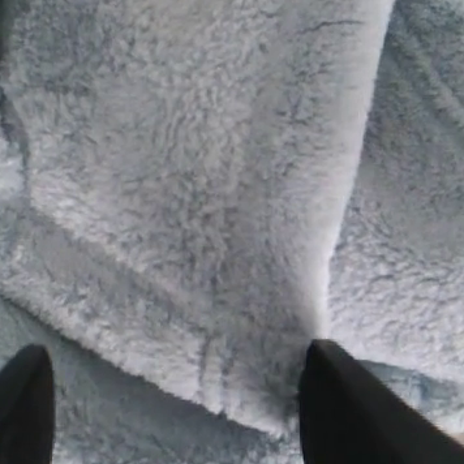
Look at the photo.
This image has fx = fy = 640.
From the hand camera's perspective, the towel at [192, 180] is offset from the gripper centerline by 3.4 centimeters up.
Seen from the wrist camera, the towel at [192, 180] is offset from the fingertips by 0.4 centimeters to the right.
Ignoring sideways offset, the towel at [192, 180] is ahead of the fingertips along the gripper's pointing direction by 2.0 centimeters.
